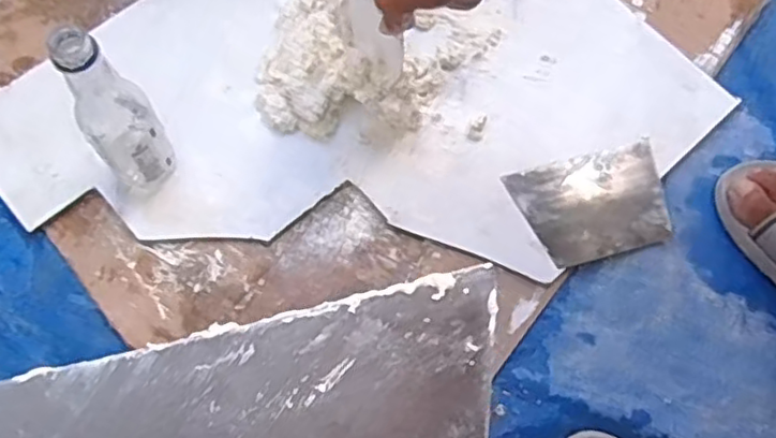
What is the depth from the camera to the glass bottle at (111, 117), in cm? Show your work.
Edges: (56, 29), (159, 184)
Real size across the view: about 14.6 cm
Apparent size = sqrt((159 - 56)^2 + (184 - 29)^2) = 186 px
Focal length: about 690 px
Distance = focal length * real size / apparent size = 690 * 14.6 / 186 = 54.2 cm
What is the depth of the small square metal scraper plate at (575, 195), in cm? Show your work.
Edges: (526, 221), (662, 185)
Real size across the view: about 13.1 cm
Apparent size = sqrt((662 - 526)^2 + (221 - 185)^2) = 141 px
Distance = focal length * real size / apparent size = 690 * 13.1 / 141 = 64.1 cm
